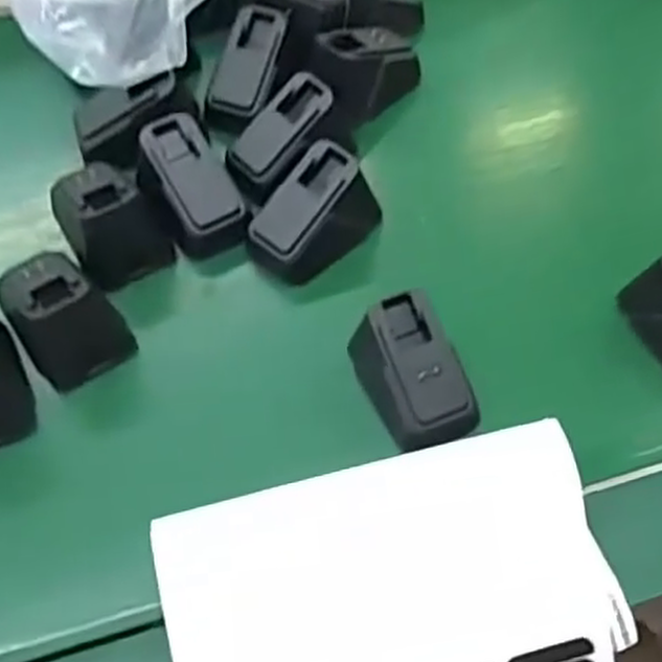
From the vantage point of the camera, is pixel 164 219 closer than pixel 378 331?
No

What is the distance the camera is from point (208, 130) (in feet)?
1.61

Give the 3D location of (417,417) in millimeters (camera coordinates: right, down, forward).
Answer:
(39, 38, 360)

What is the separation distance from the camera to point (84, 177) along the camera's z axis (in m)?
0.43

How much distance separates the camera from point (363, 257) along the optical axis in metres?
0.45

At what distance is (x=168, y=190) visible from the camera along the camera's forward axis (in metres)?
0.43

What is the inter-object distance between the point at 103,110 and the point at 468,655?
13.32 inches

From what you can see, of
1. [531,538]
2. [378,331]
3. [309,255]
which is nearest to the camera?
[531,538]

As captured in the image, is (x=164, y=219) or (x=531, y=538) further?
(x=164, y=219)

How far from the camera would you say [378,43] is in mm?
486

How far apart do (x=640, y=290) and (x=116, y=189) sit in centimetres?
26.0

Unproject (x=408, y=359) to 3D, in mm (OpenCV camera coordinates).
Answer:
(35, 13, 362)

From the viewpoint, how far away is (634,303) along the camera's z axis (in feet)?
1.30

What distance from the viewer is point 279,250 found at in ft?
1.37

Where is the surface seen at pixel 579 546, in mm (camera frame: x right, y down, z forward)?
(102, 88, 325)

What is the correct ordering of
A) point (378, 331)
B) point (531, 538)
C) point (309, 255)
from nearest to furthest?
point (531, 538), point (378, 331), point (309, 255)

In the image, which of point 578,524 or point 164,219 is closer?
point 578,524

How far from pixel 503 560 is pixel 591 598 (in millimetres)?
40

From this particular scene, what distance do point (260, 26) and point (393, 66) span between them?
78 millimetres

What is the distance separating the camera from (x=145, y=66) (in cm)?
46.1

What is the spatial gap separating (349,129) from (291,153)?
5.6 centimetres

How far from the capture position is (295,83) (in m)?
0.46

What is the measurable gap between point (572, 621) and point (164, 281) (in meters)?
0.27
